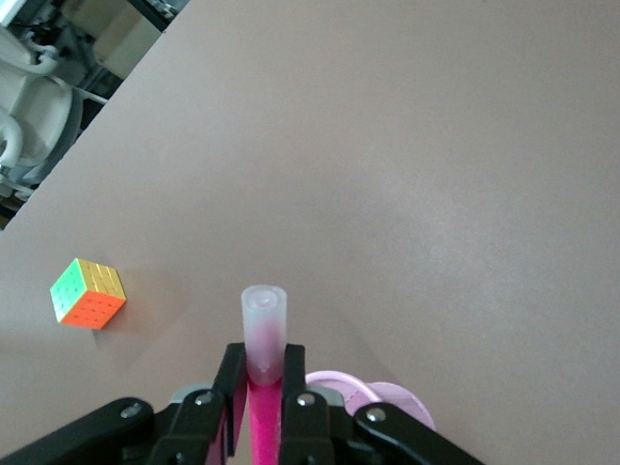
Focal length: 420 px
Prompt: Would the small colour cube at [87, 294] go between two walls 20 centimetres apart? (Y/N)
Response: Y

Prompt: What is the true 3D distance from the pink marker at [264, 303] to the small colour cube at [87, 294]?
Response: It comes to 43.2 centimetres.

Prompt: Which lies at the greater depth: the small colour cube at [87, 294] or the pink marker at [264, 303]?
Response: The small colour cube is further.

